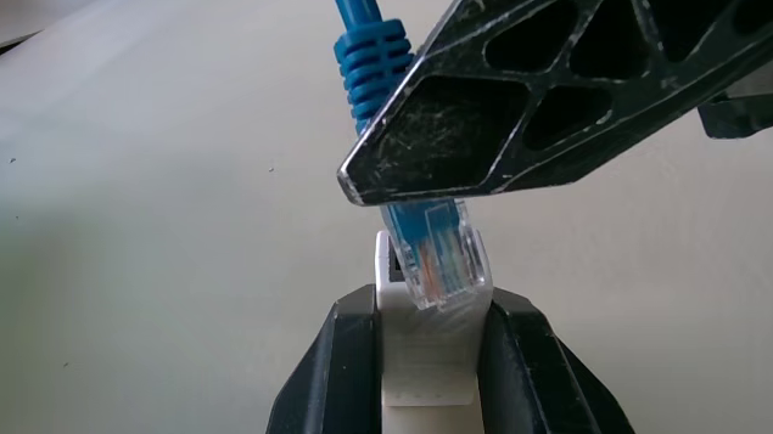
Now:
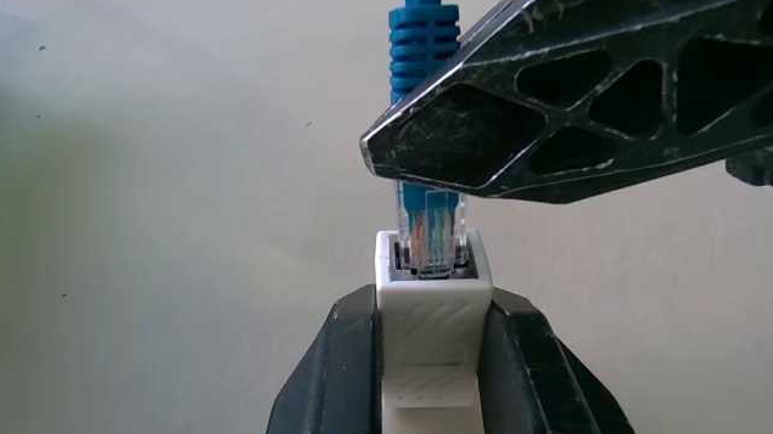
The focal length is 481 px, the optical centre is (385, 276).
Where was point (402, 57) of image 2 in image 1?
moved
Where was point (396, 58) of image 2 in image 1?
moved
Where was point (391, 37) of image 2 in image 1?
moved
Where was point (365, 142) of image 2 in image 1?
moved
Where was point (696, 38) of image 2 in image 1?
out of view
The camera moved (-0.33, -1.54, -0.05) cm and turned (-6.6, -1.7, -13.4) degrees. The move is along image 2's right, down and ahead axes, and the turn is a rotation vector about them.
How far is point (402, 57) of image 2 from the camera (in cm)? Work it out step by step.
Match in image 1: it moved, so can't triangulate
Estimated depth ≈ 7.2 cm
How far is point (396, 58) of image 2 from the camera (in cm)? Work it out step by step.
Match in image 1: it moved, so can't triangulate
Estimated depth ≈ 7.3 cm
